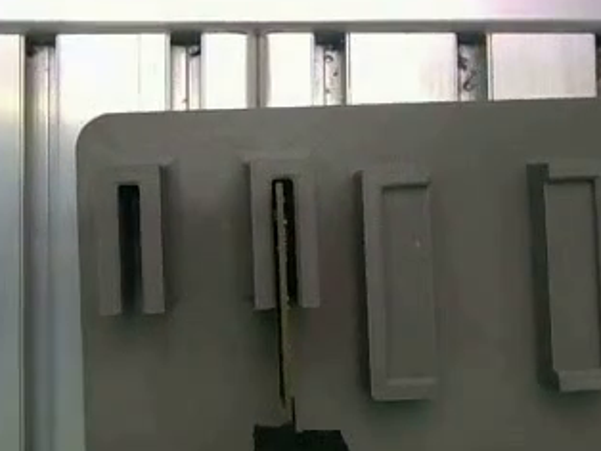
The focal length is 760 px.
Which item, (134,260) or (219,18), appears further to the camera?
(219,18)

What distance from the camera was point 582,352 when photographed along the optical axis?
20.0cm

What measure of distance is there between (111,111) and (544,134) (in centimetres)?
11.7

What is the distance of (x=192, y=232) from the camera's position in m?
0.198

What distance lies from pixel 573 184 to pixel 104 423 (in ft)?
0.447

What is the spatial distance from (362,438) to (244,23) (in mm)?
116

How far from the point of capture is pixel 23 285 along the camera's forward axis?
0.203m

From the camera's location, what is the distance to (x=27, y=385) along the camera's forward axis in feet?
0.668

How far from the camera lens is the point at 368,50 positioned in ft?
0.687

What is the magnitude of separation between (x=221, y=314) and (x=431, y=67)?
8.9 centimetres

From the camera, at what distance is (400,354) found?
0.640 feet

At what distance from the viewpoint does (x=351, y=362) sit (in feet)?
0.668

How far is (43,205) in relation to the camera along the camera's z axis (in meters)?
0.203

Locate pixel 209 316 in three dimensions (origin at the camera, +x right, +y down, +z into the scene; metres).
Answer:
(-0.024, 0.024, 0.200)

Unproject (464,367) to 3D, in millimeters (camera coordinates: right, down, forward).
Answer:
(43, 37, 207)

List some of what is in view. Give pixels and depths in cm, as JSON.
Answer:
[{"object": "narrow raised slot holder", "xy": [286, 241], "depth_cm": 18.3}]

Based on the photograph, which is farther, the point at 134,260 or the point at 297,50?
the point at 297,50
